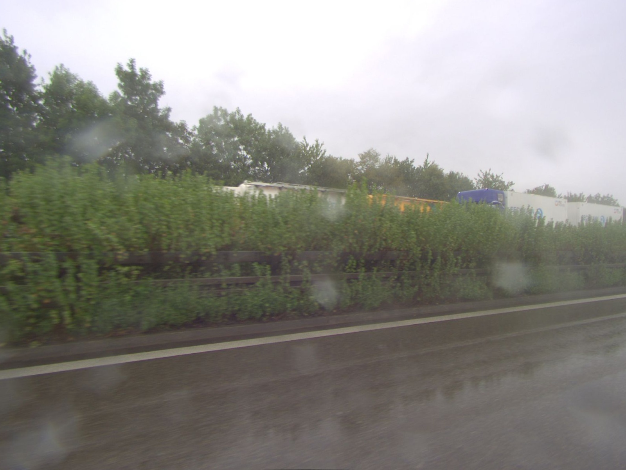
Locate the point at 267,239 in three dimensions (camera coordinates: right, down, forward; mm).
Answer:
(-820, 71, 6850)

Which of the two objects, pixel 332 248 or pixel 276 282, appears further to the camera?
pixel 332 248

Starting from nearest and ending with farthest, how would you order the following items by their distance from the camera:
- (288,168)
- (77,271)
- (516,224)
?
1. (77,271)
2. (516,224)
3. (288,168)

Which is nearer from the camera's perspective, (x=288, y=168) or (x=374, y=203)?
(x=374, y=203)

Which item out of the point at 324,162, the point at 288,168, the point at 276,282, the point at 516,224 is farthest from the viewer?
the point at 324,162

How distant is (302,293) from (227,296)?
4.62 ft

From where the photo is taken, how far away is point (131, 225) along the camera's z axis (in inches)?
226

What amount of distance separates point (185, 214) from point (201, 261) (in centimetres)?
77

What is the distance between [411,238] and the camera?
8.48 metres

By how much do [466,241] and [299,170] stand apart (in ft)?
85.4

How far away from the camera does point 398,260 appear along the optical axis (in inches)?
328

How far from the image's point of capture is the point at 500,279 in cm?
963

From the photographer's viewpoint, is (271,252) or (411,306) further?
(411,306)

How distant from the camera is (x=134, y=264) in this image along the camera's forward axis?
5.80 metres

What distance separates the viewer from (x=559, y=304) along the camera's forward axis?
37.8ft

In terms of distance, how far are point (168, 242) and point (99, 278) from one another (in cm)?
106

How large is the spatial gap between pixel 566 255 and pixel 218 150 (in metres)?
24.1

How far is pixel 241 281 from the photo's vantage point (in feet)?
21.7

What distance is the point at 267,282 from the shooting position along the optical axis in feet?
22.2

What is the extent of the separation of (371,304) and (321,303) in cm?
111

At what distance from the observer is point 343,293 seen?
24.2 ft

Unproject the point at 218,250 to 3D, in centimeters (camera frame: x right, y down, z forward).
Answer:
(-160, 26, 652)

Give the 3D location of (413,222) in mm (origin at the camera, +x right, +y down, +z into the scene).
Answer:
(2321, -285, 8926)
